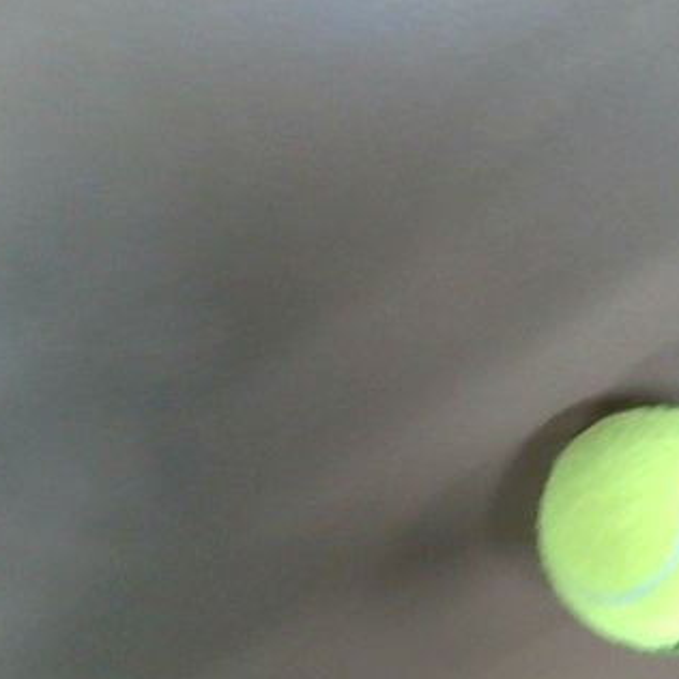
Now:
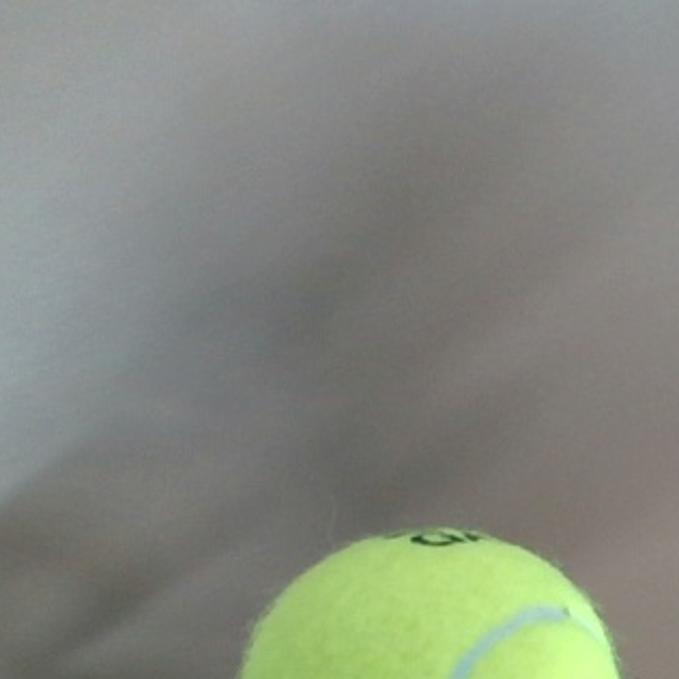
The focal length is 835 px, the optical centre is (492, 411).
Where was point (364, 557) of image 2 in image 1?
moved
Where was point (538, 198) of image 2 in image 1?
[160, 557]
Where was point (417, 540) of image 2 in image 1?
moved
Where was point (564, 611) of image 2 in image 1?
moved
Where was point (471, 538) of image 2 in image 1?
moved
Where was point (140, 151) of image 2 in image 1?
out of view
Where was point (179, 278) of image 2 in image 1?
out of view
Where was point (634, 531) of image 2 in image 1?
out of view
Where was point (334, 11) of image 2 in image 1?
out of view
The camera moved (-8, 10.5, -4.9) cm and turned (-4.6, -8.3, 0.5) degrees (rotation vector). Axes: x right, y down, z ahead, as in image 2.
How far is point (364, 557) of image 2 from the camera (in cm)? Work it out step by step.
In image 1: it moved, so can't triangulate
Estimated depth: about 13.8 cm
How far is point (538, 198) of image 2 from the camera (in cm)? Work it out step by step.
In image 1: (160, 557)
Lens distortion: small
Without the rotation = (160, 557) rotated by (4.6, 8.3, -0.5) degrees = (297, 486)
Disparity in y = 486 - 198 = 288 px
Pixels from centre = 486 - 411 = 75 px
Depth = (focal length * move down - pixels from centre * move ahead) / disparity = (835 * 10.5 - 75 * (-4.9)) / 288 = (8767.5 - (-367.5)) / 288 = 9135 / 288 = 31.7 cm
